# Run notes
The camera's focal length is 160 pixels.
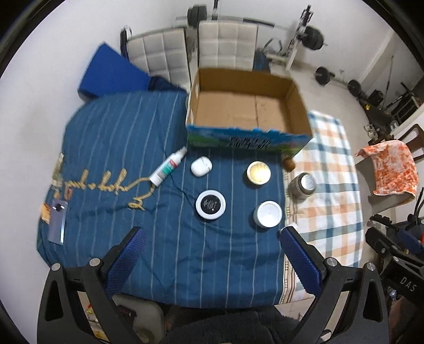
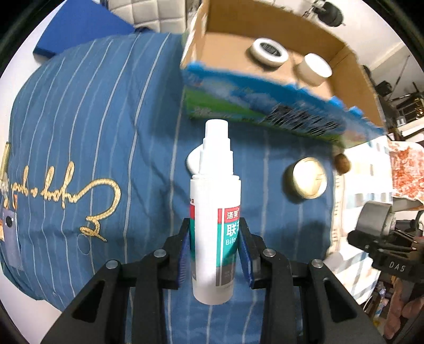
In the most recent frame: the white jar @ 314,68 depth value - 0.235 metres.
